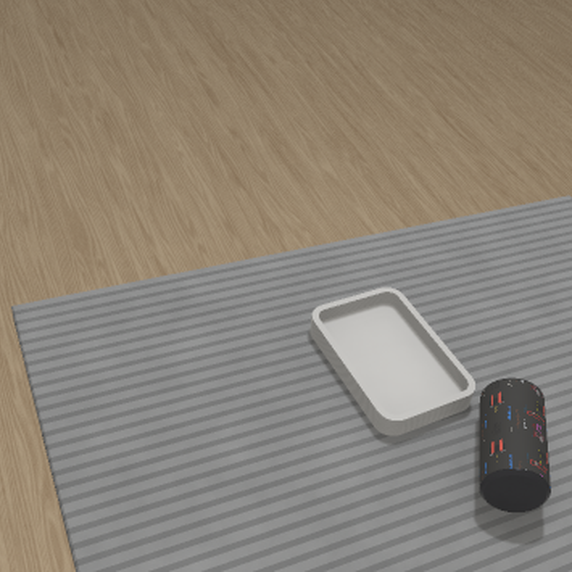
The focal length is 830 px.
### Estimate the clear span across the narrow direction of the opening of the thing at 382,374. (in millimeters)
about 105 millimeters

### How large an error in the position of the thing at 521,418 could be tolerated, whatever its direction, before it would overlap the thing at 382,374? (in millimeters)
about 10 millimeters

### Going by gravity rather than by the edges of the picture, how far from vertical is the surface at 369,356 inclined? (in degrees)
about 90 degrees

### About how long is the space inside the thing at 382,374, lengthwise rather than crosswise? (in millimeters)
about 166 millimeters

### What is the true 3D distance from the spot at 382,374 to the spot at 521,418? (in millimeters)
about 167 millimeters

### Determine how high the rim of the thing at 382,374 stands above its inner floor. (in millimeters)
about 17 millimeters

